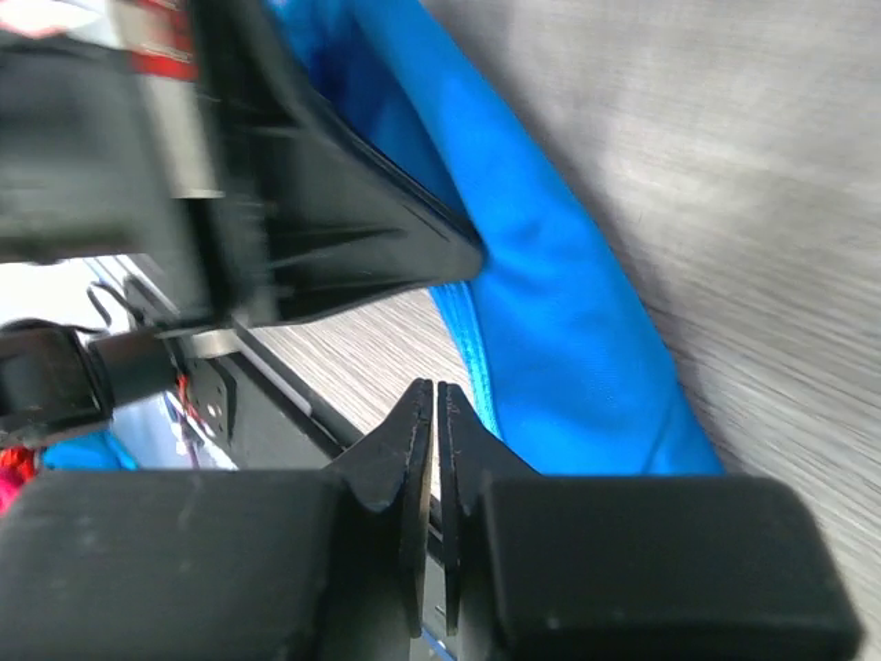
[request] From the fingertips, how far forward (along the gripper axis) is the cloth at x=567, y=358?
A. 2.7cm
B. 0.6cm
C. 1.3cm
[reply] A
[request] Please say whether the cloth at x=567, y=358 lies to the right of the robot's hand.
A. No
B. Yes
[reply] B
